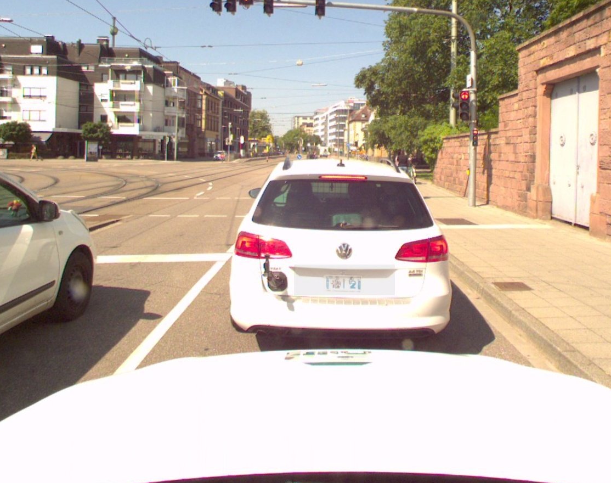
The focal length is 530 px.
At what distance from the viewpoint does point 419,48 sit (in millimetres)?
23267

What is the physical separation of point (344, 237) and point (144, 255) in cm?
485

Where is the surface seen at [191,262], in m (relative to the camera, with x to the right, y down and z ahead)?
(-1.53, 0.23, 7.35)

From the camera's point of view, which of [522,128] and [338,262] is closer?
[338,262]

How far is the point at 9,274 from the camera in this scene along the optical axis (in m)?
3.93

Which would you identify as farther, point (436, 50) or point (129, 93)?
point (129, 93)

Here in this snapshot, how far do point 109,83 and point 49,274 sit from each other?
70.4 meters

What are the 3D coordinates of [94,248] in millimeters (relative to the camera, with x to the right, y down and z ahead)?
(-2043, 36, 5316)

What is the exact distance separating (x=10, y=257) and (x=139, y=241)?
522 cm

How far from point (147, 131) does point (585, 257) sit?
69390mm

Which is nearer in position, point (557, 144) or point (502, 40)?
point (557, 144)

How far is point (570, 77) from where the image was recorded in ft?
32.8

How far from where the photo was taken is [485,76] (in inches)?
814

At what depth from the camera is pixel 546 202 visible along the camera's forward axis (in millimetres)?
11223

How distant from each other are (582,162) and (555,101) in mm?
1753

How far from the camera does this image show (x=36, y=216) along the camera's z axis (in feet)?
14.5

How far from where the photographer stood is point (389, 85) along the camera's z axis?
993 inches

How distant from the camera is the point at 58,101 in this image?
6491cm

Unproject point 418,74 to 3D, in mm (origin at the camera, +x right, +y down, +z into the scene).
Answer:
(5709, -8291, 25586)

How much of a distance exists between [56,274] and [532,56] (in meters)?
10.6

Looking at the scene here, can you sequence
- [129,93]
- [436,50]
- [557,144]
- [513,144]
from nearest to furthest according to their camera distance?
[557,144] < [513,144] < [436,50] < [129,93]

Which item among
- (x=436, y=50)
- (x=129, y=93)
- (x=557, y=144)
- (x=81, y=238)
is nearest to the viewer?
(x=81, y=238)

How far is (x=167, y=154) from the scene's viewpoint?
70049 millimetres
